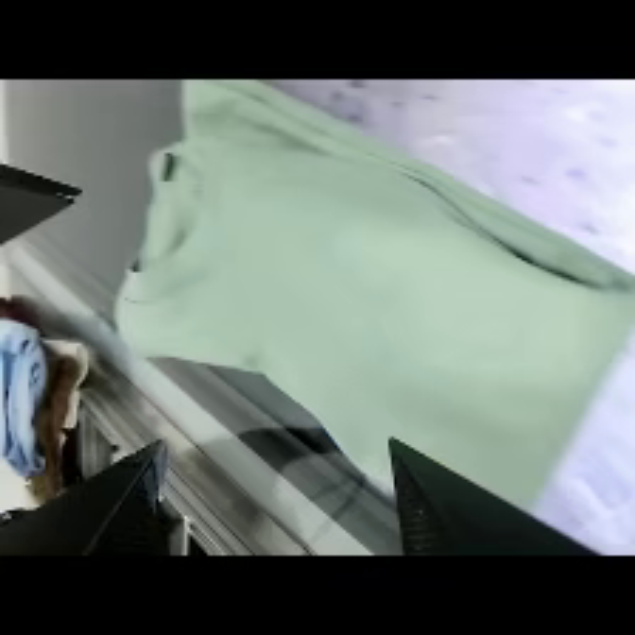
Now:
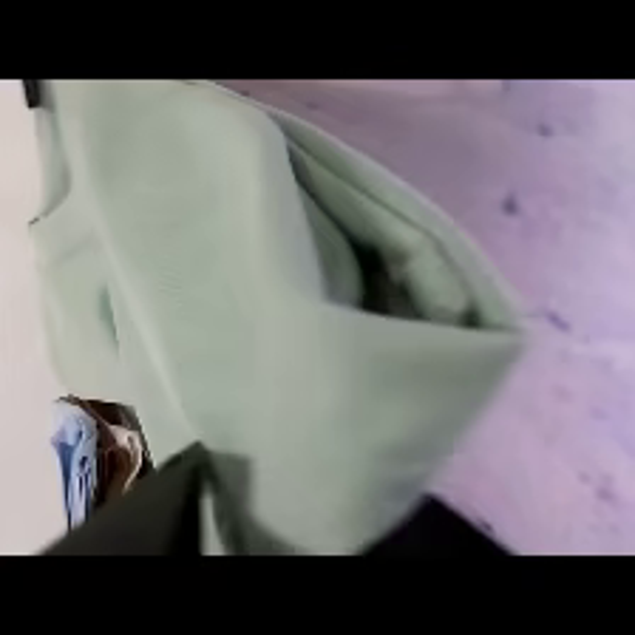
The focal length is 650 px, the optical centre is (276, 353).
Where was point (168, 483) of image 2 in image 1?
on the gripper
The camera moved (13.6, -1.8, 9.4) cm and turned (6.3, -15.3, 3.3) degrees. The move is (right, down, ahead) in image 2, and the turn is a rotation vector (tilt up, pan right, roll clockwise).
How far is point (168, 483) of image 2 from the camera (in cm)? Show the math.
In image 1: it moves with the camera, so can't triangulate
Depth ≈ 16.0 cm
